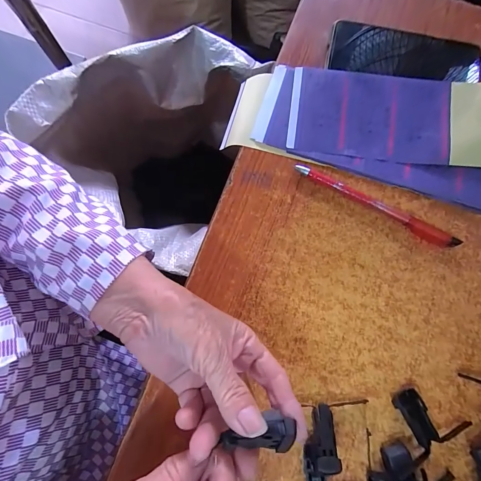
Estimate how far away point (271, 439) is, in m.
0.18
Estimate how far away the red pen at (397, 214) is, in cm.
29.5
